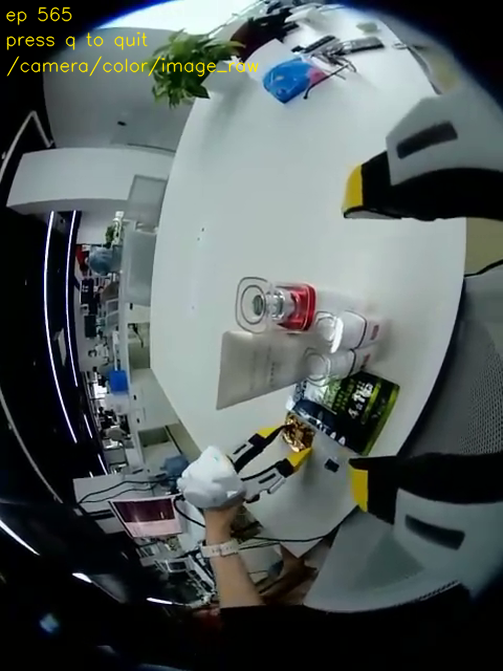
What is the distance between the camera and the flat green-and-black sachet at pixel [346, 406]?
26.4 centimeters.
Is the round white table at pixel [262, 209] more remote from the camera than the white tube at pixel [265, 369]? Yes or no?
Yes.
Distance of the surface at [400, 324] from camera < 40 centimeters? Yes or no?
Yes.
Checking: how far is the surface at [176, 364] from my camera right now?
78.5 centimeters.
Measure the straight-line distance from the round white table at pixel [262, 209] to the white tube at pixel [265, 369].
33.0 centimeters.
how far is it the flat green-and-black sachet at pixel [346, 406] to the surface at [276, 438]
17.4 centimeters.
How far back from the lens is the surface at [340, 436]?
27.2 centimeters.
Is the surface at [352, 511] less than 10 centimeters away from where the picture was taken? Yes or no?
No.
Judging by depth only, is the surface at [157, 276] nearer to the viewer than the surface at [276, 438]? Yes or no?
No.
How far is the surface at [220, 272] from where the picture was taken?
49.2 centimeters.
